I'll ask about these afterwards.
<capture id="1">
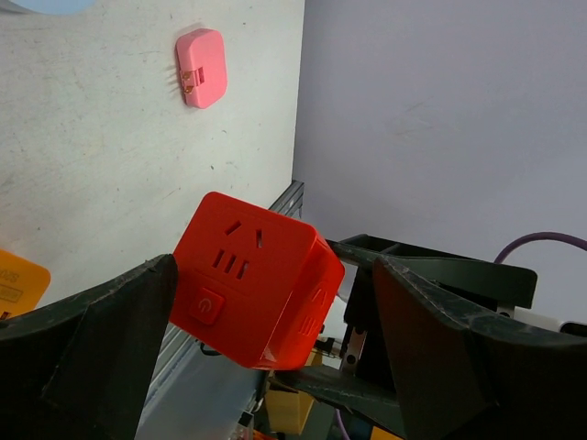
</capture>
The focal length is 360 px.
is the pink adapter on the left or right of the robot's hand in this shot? left
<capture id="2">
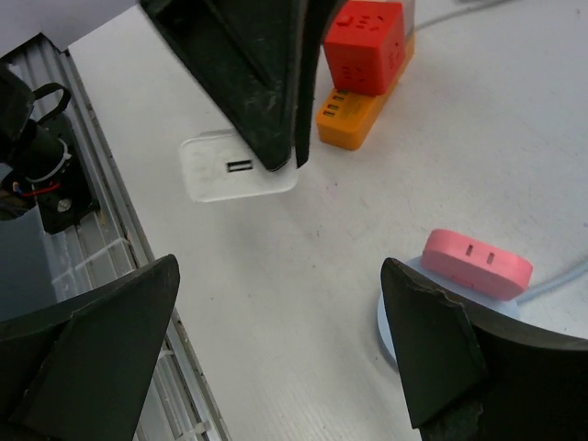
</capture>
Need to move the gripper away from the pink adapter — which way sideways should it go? left
